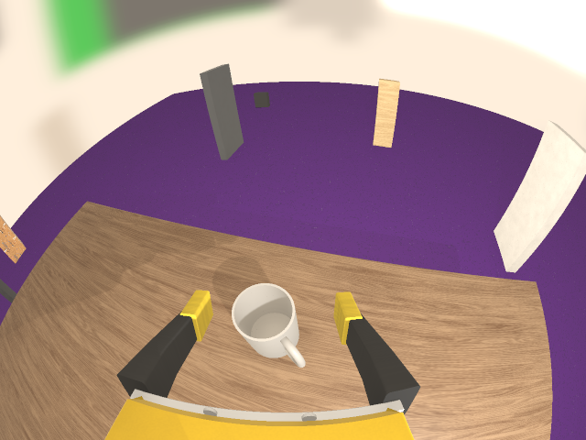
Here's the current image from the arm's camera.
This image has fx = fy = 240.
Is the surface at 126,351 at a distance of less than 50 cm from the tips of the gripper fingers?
Yes.
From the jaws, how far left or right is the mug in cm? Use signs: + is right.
-2
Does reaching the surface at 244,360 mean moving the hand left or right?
left
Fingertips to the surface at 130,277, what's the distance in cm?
43
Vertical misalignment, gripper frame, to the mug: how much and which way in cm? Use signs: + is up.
-14
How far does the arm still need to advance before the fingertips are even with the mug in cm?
17
